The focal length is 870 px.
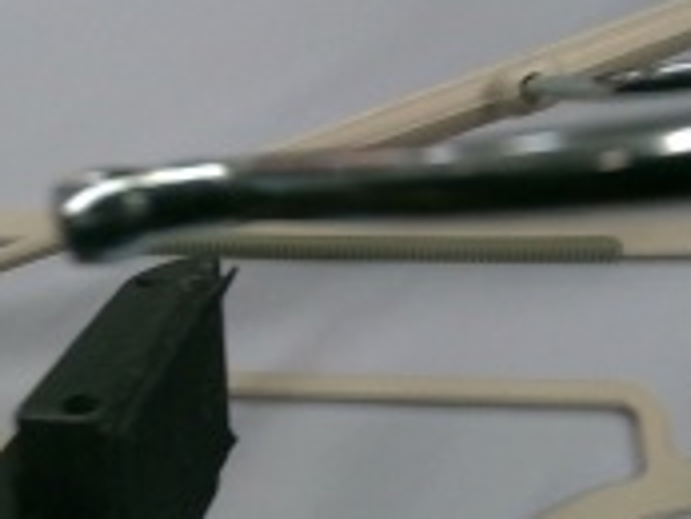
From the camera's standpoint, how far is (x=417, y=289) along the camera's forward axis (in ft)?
0.790

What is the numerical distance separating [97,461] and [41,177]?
0.230m

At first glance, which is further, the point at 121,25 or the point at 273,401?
the point at 121,25

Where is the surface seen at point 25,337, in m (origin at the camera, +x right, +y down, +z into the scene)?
(-0.086, 0.021, 0.237)

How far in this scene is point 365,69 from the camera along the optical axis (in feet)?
1.029

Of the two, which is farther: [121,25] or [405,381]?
[121,25]

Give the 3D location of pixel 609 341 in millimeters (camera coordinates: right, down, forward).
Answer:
(70, 22, 225)

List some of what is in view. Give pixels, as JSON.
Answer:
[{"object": "chrome hook", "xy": [657, 149]}]

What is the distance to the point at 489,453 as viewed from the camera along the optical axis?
204 millimetres

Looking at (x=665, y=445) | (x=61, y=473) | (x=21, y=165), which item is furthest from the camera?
(x=21, y=165)

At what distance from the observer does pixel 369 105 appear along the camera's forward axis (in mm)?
299

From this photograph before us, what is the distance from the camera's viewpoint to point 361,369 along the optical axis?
224 millimetres

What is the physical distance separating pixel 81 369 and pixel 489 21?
0.930 feet

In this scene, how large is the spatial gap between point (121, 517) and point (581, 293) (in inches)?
7.33

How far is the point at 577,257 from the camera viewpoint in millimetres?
244

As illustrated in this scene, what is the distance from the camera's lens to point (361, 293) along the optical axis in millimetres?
241

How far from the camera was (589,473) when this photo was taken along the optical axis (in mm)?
199
